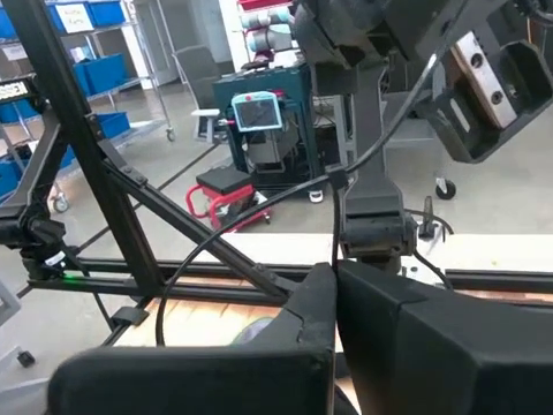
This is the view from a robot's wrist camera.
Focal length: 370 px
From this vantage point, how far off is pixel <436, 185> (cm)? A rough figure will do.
230 centimeters.

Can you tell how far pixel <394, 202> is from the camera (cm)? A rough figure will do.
42 centimeters.

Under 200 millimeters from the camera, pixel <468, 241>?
No.

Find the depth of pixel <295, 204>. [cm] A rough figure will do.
263 centimeters.

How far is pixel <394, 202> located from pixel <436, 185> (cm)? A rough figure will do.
208 centimeters.

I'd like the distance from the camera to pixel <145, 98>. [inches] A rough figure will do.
209 inches.

